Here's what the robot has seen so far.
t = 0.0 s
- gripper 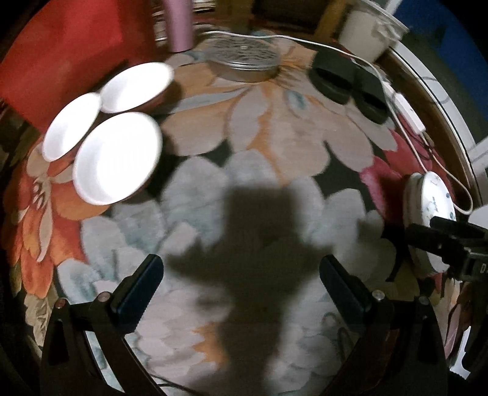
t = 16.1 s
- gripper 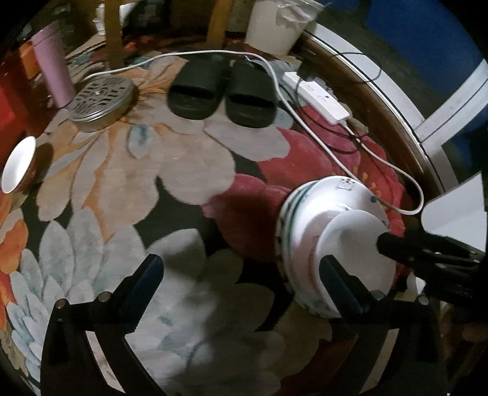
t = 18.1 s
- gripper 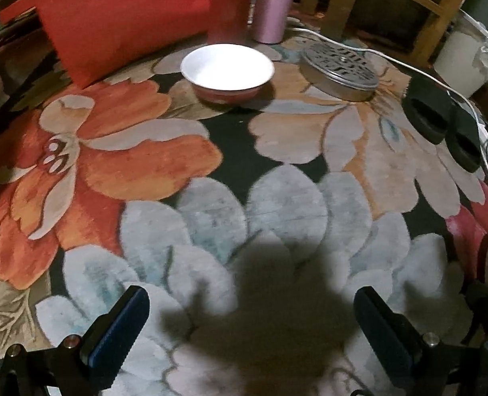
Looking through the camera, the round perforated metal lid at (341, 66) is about 13 inches away.
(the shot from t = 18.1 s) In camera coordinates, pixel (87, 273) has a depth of 7 inches.
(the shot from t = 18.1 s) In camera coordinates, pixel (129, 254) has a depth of 8 inches.
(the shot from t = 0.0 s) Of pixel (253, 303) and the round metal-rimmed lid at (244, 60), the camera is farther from the round metal-rimmed lid at (244, 60).
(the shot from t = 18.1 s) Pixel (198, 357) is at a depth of 7 inches.
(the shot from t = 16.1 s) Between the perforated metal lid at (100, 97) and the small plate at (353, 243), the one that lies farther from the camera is the perforated metal lid.
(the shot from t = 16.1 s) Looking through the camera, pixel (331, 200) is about 10 inches away.
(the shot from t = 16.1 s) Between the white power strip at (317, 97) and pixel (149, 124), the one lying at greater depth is the white power strip at (317, 97).
